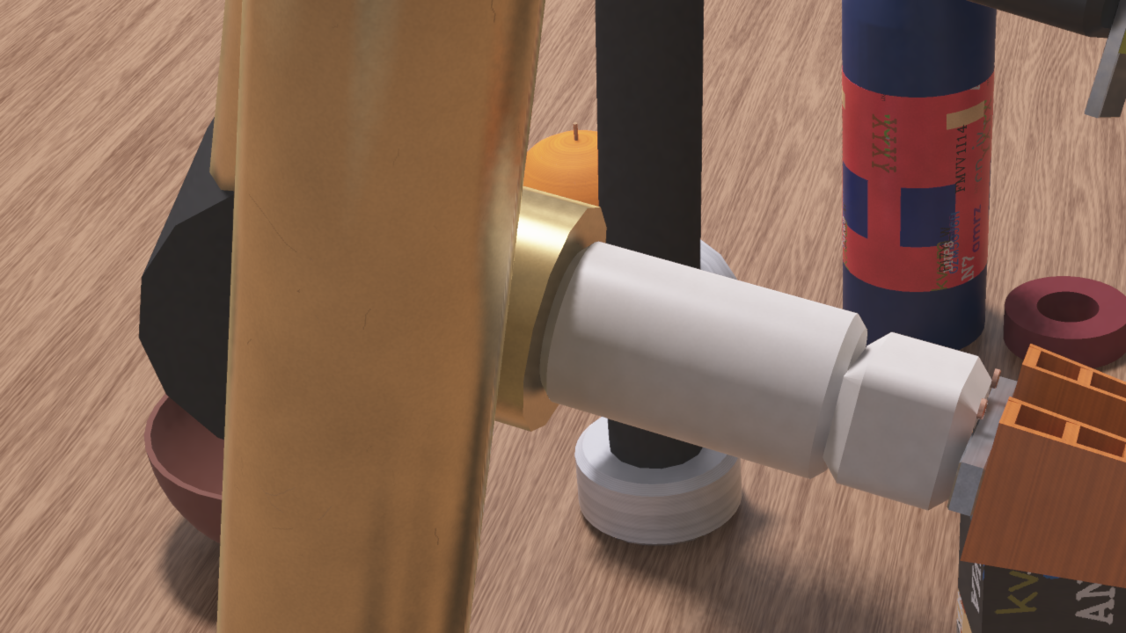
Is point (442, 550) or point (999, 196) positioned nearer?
point (442, 550)

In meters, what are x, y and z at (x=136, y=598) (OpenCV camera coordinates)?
(-0.197, 0.131, 0.957)

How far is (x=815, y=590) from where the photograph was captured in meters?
0.927

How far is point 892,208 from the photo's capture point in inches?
41.26

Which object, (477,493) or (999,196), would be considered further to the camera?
(999,196)

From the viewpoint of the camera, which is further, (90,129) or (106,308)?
(90,129)

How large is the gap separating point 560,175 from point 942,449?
67.9cm

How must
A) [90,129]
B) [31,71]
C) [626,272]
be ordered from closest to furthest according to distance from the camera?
[626,272], [90,129], [31,71]

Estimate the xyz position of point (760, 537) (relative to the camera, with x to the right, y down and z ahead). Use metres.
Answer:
(0.092, 0.103, 0.963)

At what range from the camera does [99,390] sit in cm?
111.9

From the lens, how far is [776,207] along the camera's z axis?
49.04 inches

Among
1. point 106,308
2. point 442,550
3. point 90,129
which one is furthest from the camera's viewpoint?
point 90,129

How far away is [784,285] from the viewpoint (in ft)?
3.818

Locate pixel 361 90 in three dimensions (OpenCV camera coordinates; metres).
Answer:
(-0.038, -0.043, 0.393)

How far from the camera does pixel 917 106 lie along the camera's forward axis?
1015mm

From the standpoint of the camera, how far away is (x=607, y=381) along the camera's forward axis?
1.672 feet

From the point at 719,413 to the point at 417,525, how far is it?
0.089 metres

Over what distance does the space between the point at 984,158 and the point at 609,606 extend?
31.0 centimetres

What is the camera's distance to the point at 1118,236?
118.5 cm

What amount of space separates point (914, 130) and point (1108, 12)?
30.9cm

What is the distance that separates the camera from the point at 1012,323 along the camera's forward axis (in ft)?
3.538

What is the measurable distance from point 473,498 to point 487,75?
109mm

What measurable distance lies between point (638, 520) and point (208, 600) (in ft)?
0.660
